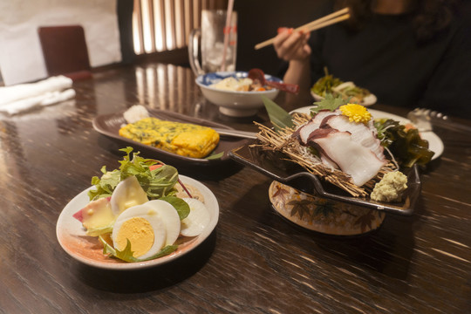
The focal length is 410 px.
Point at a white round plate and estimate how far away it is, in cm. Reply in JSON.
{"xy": [94, 247], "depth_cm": 35.2}
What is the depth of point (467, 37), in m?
0.91
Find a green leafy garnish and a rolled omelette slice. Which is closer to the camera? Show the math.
Green leafy garnish: pixel (141, 173), depth ≈ 36.6 cm
Rolled omelette slice: pixel (173, 136), depth ≈ 51.4 cm
Comparison: 36.6 < 51.4
Closer to the camera: green leafy garnish
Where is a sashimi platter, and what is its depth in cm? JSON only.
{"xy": [337, 165], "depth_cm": 38.5}
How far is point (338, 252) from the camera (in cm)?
38.7
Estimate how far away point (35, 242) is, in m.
0.39
